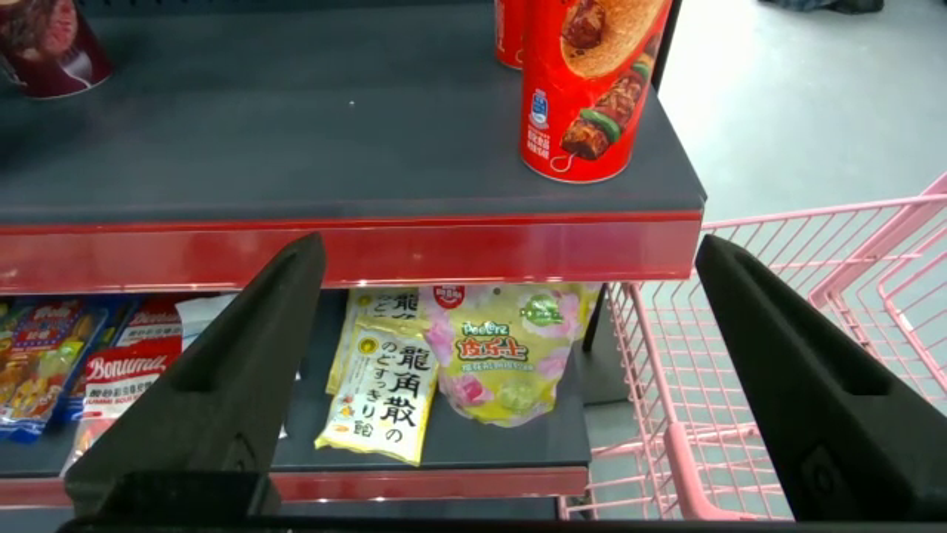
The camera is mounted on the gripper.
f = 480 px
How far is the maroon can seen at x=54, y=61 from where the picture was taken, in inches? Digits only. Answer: 13.3
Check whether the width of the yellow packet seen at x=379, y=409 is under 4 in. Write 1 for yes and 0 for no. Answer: 0
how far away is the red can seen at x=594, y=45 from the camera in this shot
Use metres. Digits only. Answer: 0.221
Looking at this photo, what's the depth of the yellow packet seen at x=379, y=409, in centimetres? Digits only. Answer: 60.3
